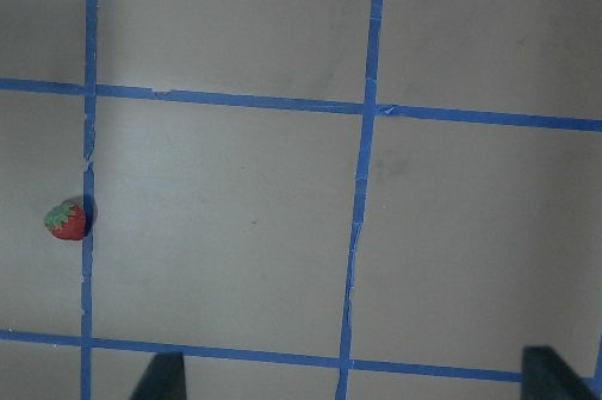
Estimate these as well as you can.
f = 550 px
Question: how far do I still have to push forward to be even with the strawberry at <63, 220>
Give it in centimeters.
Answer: 31.1 cm

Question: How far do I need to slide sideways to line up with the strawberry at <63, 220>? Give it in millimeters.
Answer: left 225 mm

